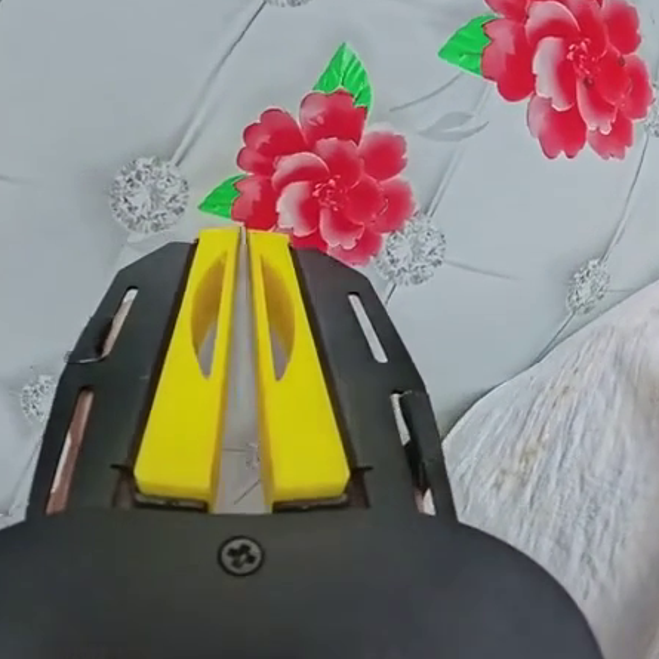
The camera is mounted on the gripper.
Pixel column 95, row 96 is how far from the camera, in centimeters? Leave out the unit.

14.5

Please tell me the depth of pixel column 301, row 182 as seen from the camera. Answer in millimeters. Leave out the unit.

181

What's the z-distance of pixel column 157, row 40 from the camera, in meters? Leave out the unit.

0.142

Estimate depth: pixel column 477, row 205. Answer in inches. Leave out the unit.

8.0

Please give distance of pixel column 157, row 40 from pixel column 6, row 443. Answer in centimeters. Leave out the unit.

24.3

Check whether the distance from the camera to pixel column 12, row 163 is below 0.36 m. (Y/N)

Y

